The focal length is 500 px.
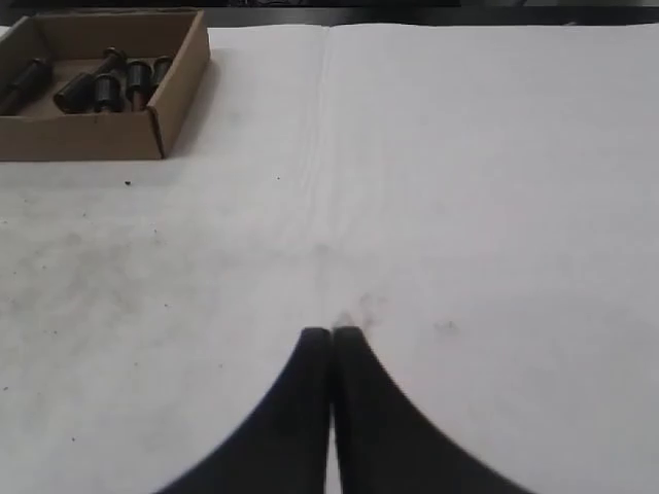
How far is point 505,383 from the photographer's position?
0.728 feet

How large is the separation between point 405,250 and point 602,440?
0.12 metres

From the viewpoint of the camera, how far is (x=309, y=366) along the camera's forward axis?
0.10 metres

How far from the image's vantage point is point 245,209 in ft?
1.01

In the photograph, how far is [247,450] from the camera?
0.07 meters

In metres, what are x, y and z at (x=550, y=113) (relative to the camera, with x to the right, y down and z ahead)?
(0.160, -0.081, 0.371)

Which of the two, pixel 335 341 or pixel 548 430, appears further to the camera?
pixel 548 430

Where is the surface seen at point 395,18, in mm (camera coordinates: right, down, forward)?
(63, -202, 496)

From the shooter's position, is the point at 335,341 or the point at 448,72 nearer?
the point at 335,341

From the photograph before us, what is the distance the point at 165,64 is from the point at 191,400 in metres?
0.28

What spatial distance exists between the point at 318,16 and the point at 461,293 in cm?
35.2

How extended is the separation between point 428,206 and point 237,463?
0.25 m

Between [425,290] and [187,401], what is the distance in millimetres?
125

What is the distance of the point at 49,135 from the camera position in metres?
0.33

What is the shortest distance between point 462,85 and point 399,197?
5.70 inches

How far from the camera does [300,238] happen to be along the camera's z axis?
0.946 feet

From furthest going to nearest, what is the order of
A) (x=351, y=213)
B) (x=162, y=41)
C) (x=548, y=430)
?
(x=162, y=41) → (x=351, y=213) → (x=548, y=430)

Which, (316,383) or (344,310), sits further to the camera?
(344,310)

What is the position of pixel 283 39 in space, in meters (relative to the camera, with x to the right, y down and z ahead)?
(-0.044, -0.170, 0.467)

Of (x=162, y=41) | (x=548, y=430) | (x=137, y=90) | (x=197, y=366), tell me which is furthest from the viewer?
(x=162, y=41)

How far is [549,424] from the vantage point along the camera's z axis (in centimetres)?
20.9

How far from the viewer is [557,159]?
333 mm

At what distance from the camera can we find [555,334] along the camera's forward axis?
0.782ft
